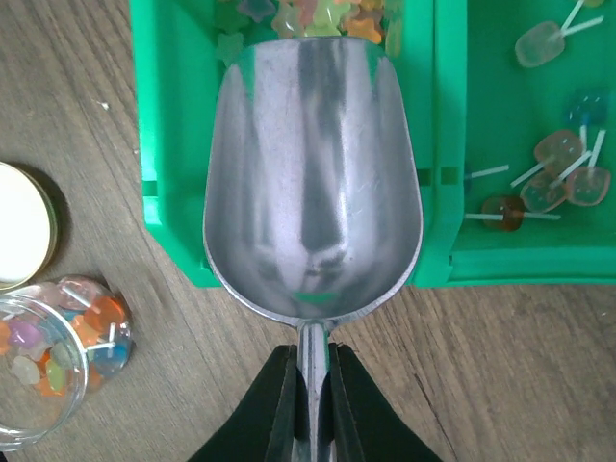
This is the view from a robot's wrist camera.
Prompt: Is the metal scoop at x=313, y=173 nearer the camera than the spot at x=423, y=15, or is it the reverse?
Response: metal scoop at x=313, y=173

Prompt: How far does the camera sit from the spot at x=437, y=25 (cm)? Number only.
Response: 13.9

Prompt: Need the farther of the spot at x=152, y=317 and the spot at x=332, y=218 from the camera.
Response: spot at x=152, y=317

Prompt: What's the distance from my viewpoint to the spot at x=379, y=17 (cm)? Number only.
Response: 20.3

Prompt: does the spot at x=484, y=87 sit further than 10cm away from the lens
Response: Yes

Prompt: Need depth of the spot at x=564, y=397 from the camera. Use cm. Number only.
Response: 23.1

